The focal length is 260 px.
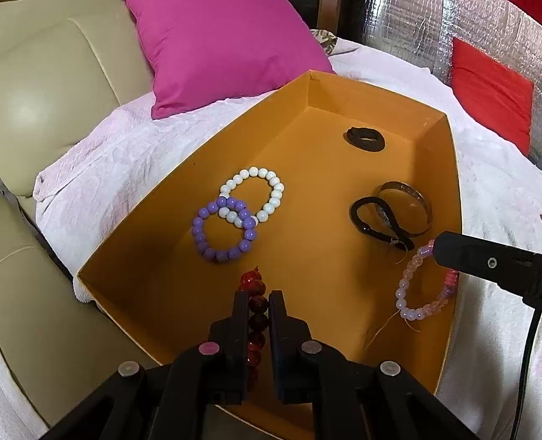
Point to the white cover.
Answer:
(505, 197)

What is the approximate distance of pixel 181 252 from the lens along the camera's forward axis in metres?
0.190

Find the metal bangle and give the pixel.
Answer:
[405,201]

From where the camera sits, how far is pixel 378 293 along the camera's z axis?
170mm

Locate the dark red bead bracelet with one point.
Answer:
(258, 309)

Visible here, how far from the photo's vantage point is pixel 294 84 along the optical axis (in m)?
0.288

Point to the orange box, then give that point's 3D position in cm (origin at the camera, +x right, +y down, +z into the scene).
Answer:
(438, 180), at (17.4, -4.3, 22.3)

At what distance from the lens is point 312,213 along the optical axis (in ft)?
0.712

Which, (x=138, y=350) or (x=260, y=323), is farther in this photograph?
(x=138, y=350)

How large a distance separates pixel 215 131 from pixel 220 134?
118 mm

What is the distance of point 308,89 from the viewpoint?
1.104ft

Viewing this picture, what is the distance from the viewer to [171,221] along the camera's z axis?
183mm

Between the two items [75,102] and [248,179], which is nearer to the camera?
[248,179]

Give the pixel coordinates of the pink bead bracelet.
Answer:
[422, 280]

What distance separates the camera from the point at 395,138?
12.26 inches

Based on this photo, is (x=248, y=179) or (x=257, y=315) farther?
(x=248, y=179)

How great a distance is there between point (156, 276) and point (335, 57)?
65.1 cm

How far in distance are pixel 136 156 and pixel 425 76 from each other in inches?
29.12

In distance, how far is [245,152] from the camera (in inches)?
9.77

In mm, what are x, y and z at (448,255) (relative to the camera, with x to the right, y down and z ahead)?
(94, 17, 111)

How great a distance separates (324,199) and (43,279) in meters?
0.298

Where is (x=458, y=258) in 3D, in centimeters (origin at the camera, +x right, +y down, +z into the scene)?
(9.7, 1.8, 10.6)
